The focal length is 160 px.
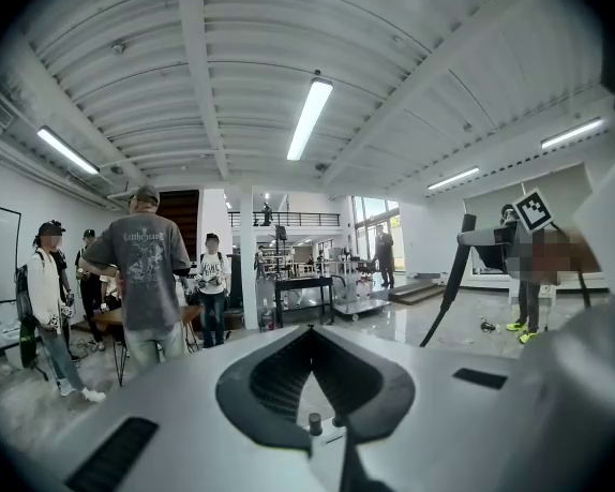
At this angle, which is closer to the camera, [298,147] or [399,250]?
[298,147]

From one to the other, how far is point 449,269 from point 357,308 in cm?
348.4

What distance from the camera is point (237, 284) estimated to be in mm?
3015

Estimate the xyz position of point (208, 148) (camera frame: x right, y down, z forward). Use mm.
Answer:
(-1509, -1490, 2022)

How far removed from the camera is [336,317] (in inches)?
119.46

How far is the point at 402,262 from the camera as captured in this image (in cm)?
556.0

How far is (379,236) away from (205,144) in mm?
4312

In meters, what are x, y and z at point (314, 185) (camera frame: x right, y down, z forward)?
(0.148, -1.286, 3.336)

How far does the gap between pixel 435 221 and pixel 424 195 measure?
878 mm

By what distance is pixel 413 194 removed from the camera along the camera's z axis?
421.3cm

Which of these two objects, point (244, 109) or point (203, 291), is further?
point (203, 291)

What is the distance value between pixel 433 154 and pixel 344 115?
192.0 centimetres

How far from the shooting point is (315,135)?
2027 millimetres

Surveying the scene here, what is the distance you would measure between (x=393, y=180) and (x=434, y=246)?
2.689m

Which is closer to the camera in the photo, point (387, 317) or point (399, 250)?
point (387, 317)

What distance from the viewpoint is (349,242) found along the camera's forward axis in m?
5.402

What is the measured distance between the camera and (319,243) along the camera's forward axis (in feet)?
19.365

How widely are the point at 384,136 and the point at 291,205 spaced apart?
3605 mm

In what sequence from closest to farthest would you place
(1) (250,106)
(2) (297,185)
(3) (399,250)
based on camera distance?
(1) (250,106) < (2) (297,185) < (3) (399,250)

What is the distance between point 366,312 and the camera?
3.145 metres

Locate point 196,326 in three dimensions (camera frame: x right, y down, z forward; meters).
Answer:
(-1.943, 1.413, 2.344)

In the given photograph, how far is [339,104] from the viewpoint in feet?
4.862

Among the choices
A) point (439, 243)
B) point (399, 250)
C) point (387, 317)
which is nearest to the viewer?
point (387, 317)
